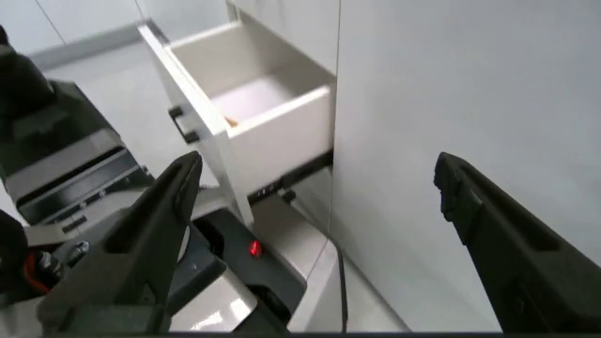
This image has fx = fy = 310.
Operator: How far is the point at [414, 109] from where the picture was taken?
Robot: Approx. 29.4 cm.
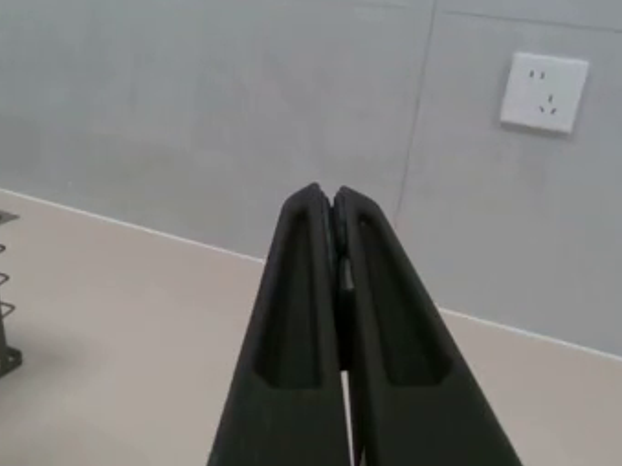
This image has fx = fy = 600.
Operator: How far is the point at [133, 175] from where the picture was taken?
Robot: Approx. 95.8 cm.
